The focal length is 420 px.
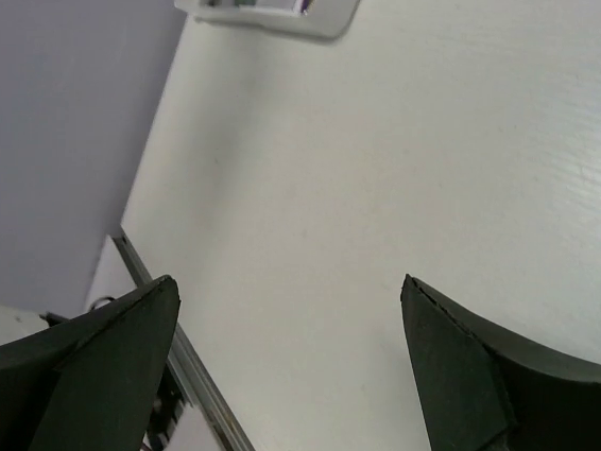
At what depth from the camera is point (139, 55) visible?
0.693 metres

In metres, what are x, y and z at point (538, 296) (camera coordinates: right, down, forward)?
(0.135, 0.040, 0.230)

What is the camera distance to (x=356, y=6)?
38.2 cm

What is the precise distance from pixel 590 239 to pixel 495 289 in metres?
0.058

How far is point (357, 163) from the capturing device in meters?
0.350

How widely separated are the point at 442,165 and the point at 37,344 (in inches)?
10.42

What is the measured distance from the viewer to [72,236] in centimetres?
75.3

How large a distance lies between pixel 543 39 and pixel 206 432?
46.3 centimetres

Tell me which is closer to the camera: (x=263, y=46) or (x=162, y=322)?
(x=162, y=322)

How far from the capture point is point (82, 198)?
0.735m

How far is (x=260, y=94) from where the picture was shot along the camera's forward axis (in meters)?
0.478

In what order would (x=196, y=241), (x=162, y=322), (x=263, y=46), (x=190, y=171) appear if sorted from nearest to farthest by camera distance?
1. (x=162, y=322)
2. (x=263, y=46)
3. (x=196, y=241)
4. (x=190, y=171)

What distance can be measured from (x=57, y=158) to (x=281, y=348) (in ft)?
1.763

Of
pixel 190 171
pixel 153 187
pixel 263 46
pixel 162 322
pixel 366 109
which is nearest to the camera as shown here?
pixel 162 322

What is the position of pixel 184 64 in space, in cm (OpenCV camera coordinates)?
(-18.0, -25.0, 65.3)

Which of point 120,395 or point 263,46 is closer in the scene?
point 120,395

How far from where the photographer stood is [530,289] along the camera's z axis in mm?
234

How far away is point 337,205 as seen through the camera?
35.9 centimetres

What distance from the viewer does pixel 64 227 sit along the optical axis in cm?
73.9

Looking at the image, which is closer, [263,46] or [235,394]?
[235,394]

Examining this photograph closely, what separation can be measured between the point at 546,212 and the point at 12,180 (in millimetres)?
740

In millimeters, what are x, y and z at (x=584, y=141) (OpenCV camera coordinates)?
(157, -46, 226)

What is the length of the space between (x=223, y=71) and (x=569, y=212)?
0.456m
